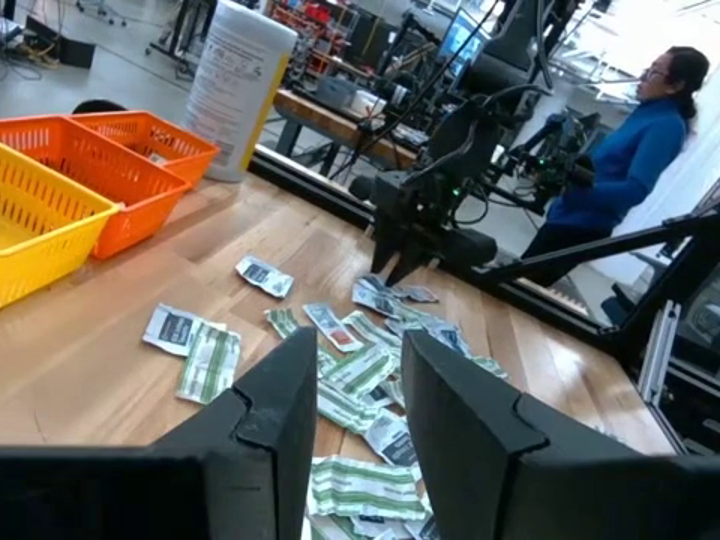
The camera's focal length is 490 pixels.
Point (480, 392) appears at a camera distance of 3.0in.
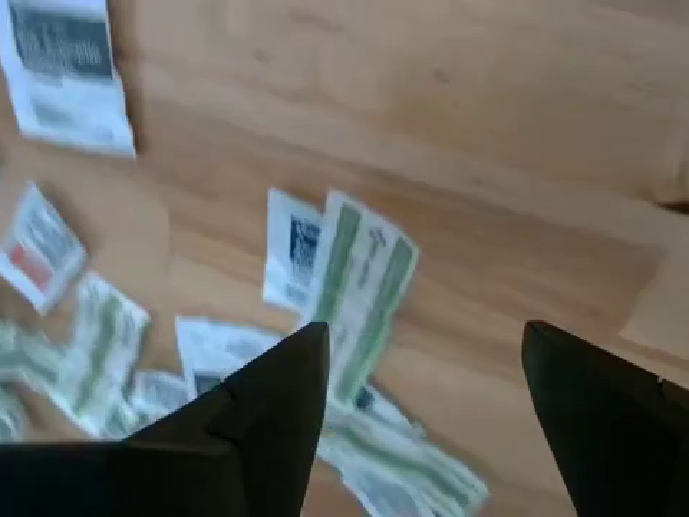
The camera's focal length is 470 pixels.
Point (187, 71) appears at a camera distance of 6.3in.
